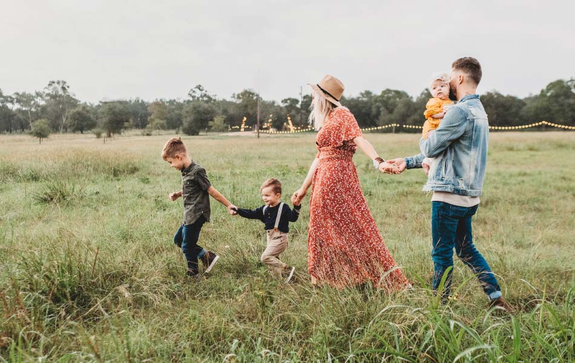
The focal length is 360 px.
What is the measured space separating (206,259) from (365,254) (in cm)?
171

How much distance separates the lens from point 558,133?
39.1 m

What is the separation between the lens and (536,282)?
3635 mm

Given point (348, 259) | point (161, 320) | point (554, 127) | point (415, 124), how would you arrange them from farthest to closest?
point (415, 124), point (554, 127), point (348, 259), point (161, 320)

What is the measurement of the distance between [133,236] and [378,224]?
3870 millimetres

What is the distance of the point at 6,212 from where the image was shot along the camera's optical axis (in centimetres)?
614

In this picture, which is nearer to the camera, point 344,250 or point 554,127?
point 344,250

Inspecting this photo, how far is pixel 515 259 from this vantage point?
4.30 metres

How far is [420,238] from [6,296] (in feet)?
15.7

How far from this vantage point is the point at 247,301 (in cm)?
310

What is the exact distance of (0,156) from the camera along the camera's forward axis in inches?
416

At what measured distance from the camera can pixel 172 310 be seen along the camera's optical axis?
9.90 ft

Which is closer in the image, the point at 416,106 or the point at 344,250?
the point at 344,250

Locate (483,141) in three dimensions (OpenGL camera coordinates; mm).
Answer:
(1576, 319, -2908)

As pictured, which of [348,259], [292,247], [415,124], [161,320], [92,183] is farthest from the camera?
[415,124]

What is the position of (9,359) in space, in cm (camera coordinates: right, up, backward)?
(-170, -109, -222)

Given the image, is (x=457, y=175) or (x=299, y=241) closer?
(x=457, y=175)

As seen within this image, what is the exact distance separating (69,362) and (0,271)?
1626 mm

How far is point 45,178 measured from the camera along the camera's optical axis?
9156 millimetres

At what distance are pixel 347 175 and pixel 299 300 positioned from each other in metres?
1.24

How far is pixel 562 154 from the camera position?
1966cm

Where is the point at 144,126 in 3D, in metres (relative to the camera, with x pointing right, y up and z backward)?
(-20.30, 7.80, -51.47)

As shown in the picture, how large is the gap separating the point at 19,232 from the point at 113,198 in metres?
2.52
